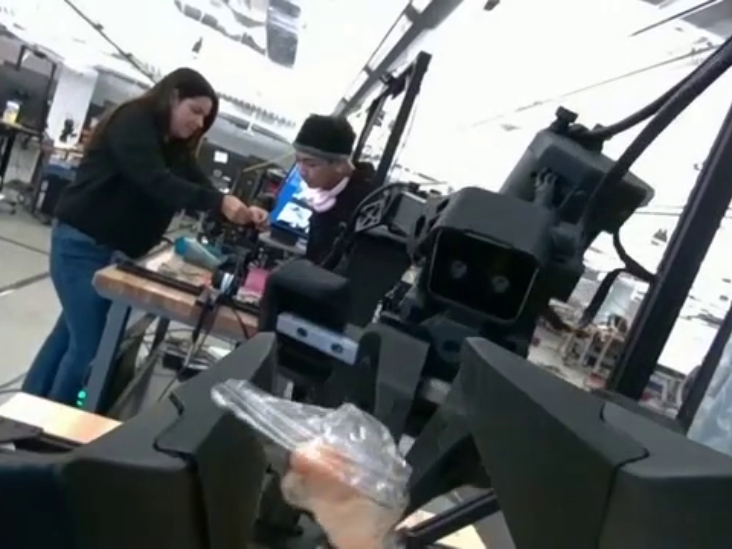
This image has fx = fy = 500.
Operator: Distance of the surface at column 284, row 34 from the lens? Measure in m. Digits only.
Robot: 4.5
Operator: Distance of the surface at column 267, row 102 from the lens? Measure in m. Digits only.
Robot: 5.0
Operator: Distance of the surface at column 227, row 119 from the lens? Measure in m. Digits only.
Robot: 5.0
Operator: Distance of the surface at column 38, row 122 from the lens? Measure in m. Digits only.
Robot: 4.7
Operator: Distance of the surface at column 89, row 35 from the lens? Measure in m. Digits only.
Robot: 4.8
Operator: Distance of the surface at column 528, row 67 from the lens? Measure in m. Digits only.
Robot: 4.1
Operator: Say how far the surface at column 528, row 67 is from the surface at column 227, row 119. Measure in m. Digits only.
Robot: 2.9
